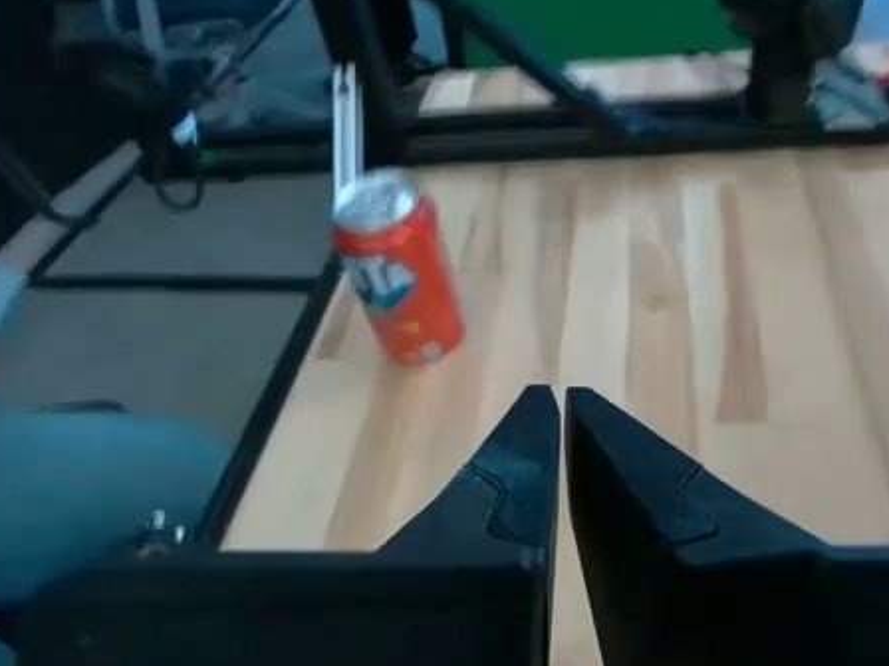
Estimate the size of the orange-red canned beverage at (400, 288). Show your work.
True span ≈ 12.9 cm
Endpoints: (371, 171), (419, 361)
Apparent span = √((419 − 371)² + (361 − 171)²) = 196 px
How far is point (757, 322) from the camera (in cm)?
43.3
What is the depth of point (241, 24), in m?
2.046
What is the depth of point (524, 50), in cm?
53.1
